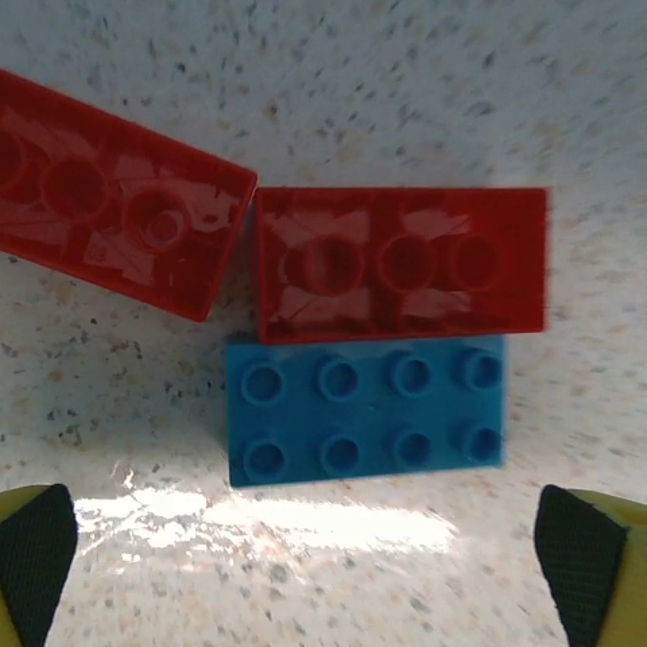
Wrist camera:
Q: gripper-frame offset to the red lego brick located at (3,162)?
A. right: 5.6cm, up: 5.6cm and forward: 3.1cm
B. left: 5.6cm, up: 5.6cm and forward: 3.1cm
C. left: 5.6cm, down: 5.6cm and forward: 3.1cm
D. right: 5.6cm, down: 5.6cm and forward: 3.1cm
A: B
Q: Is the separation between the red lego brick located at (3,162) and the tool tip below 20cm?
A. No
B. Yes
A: B
